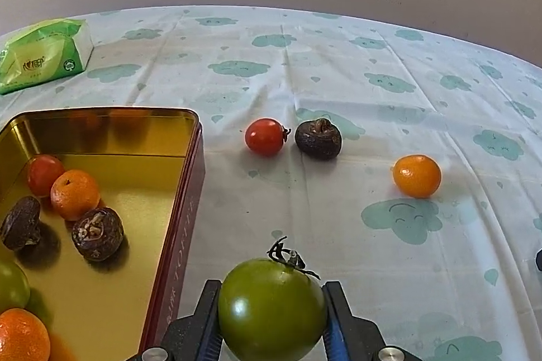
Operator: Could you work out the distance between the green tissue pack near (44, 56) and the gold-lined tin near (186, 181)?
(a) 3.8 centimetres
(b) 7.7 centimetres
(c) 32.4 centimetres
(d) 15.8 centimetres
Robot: c
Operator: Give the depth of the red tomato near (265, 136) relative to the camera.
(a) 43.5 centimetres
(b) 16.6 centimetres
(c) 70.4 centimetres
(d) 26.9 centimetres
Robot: d
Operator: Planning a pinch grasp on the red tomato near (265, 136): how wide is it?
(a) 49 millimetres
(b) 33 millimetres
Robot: b
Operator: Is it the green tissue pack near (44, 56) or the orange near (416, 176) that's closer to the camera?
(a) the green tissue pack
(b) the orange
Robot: b
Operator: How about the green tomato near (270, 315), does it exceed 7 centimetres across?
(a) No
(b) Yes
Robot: a
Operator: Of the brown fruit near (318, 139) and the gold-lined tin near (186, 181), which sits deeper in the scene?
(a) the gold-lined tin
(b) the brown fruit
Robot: b
